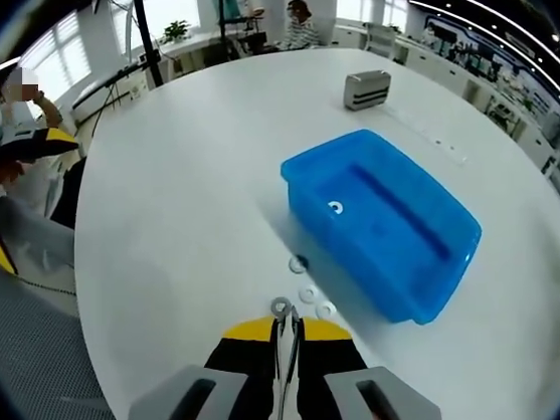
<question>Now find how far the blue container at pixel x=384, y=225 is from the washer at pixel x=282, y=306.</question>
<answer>124 millimeters</answer>
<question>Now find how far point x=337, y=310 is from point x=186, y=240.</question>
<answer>151 millimeters</answer>
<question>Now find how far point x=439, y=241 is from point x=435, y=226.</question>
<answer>17 millimeters</answer>
